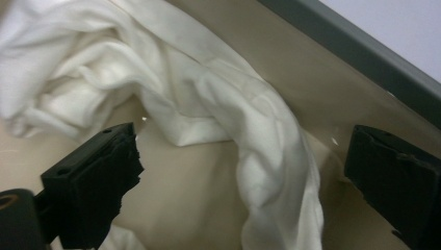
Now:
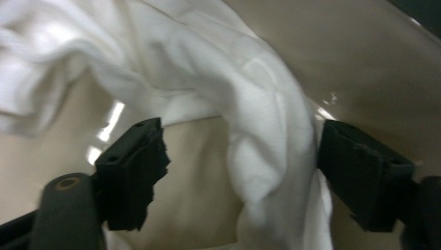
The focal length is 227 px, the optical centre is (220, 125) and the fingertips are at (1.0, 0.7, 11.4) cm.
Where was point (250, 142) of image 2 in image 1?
[255, 157]
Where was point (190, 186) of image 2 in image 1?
[202, 197]
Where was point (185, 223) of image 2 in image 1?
[195, 227]
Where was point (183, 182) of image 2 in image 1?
[197, 194]
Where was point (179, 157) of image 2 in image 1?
[195, 172]
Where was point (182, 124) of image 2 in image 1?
[201, 145]
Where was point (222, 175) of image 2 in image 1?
[231, 187]
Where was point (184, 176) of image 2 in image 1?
[198, 189]
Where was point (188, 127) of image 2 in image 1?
[205, 148]
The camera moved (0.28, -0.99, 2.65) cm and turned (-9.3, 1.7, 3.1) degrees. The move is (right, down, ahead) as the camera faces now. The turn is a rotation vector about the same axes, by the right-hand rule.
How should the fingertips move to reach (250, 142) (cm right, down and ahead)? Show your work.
Match in image 1: (255, 157)
Lens distortion: small
Without the rotation = (255, 157) rotated by (9.3, -1.7, -3.1) degrees = (249, 118)
Disparity in y = 118 - 142 = -24 px
Pixels from centre = 118 - 125 = -7 px
Depth = (focal length * move down - pixels from centre * move ahead) / disparity = (227 * (-0.99) - (-7) * 2.65) / (-24) = (-224.73 - (-18.55)) / (-24) = -206.18 / (-24) = 8.6 cm
Right of the camera = (x - centre x) * depth / focal length = (250 - 220) * 8.6 / 227 = 1.1 cm
Down from the camera = (y - centre y) * depth / focal length = (142 - 125) * 8.6 / 227 = 0.6 cm
Offset = (right, down, depth) - fingertips = (1.1, 0.6, 8.6) - (1.0, 0.7, 11.4) = (0.1, -0.1, -2.8) cm
If I closed now, would that point be between the fingertips? maybe
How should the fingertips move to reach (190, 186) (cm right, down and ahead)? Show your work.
Match in image 1: (202, 197)
Lens distortion: small
Without the rotation = (202, 197) rotated by (9.3, -1.7, -3.1) degrees = (199, 159)
Disparity in y = 159 - 186 = -27 px
Pixels from centre = 159 - 125 = 34 px
Depth = (focal length * move down - pixels from centre * move ahead) / disparity = (227 * (-0.99) - 34 * 2.65) / (-27) = (-224.73 - 90.1) / (-27) = -314.83 / (-27) = 11.7 cm
Right of the camera = (x - centre x) * depth / focal length = (190 - 220) * 11.7 / 227 = -1.5 cm
Down from the camera = (y - centre y) * depth / focal length = (186 - 125) * 11.7 / 227 = 3.1 cm
Offset = (right, down, depth) - fingertips = (-1.5, 3.1, 11.7) - (1.0, 0.7, 11.4) = (-2.5, 2.4, 0.3) cm
If I closed now, would that point be between the fingertips? no
